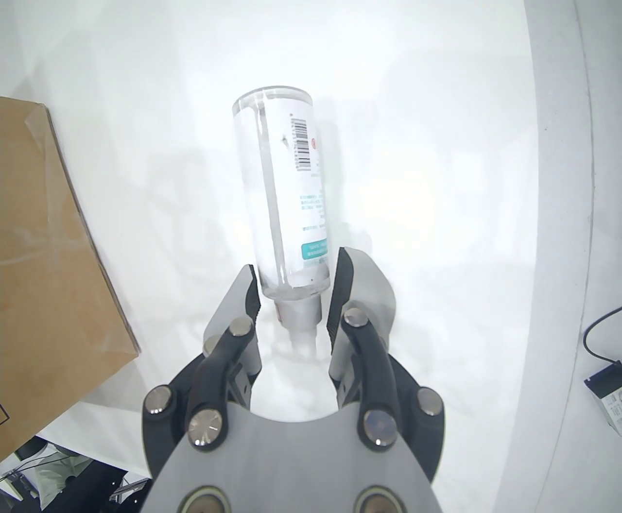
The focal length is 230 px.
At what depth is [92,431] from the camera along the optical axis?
0.310m

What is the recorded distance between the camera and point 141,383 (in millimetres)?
241

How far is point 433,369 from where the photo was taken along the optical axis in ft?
0.498

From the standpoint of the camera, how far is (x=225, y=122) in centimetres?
14.5

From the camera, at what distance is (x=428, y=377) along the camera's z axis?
0.506 feet

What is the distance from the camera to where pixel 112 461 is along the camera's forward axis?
32.3 centimetres

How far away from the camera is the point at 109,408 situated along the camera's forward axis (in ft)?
0.905

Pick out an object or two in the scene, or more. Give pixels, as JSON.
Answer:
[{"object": "bottle", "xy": [279, 184]}]
